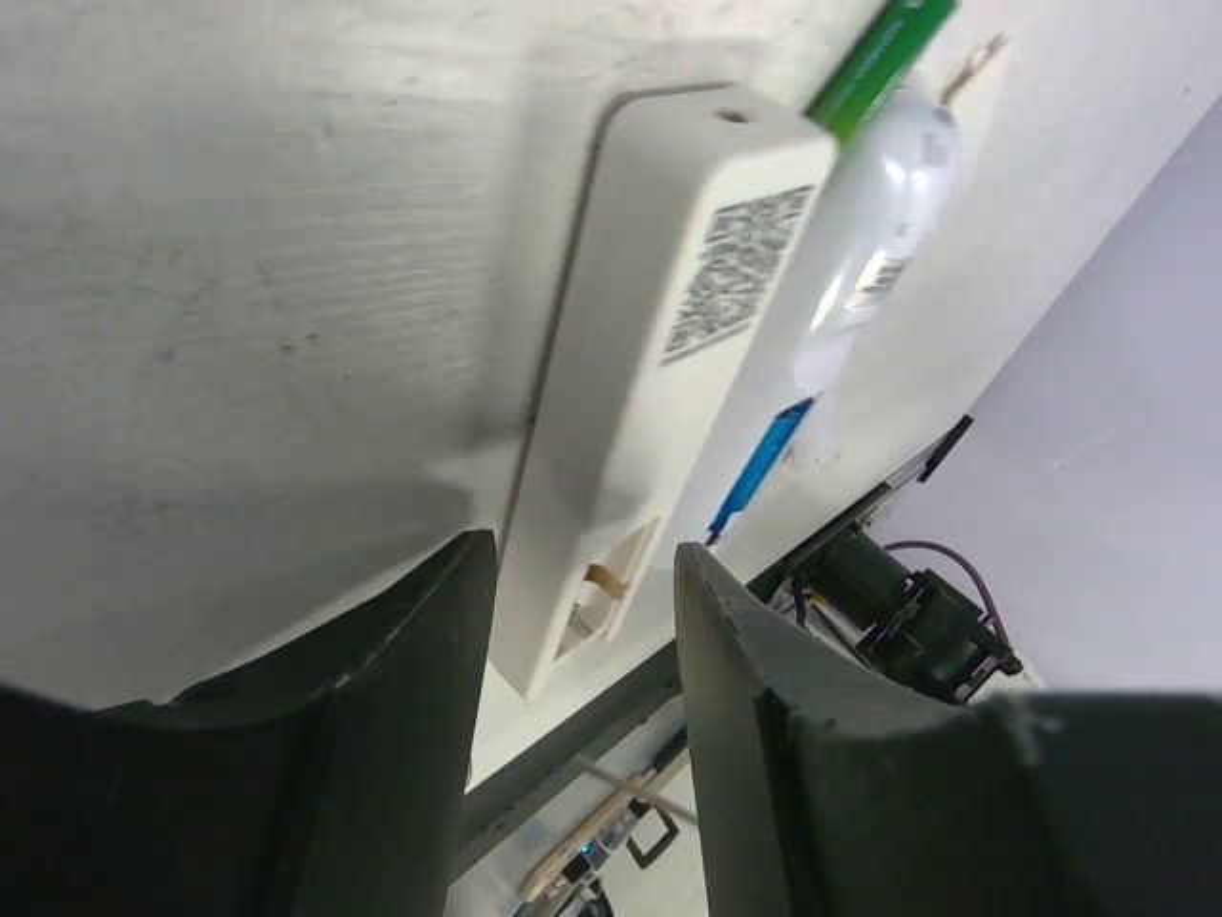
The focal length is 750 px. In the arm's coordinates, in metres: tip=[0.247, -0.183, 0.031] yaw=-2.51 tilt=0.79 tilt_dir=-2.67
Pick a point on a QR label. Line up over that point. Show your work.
QR label: at (749, 237)
Where the gripper would land: (562, 535)
Offset right in the picture ≈ 0.037 m
Offset up in the picture ≈ 0.059 m
Picture right, in the arm's axes = (cos(yaw), sin(yaw)) = (cos(-2.51), sin(-2.51)) = (-0.807, -0.590)
Picture up, in the arm's axes = (-sin(yaw), cos(yaw)) = (0.590, -0.807)
Move = offset right · picture right + offset up · picture up = 0.037 · (-0.807, -0.590) + 0.059 · (0.590, -0.807) = (0.005, -0.069) m
Target = tip + move = (0.247, -0.183) + (0.005, -0.069) = (0.252, -0.252) m
Distance to move = √(0.005² + (-0.069)²) = 0.069 m
Already lined up (within 0.02 m)? 0.069 ≥ 0.02, so no
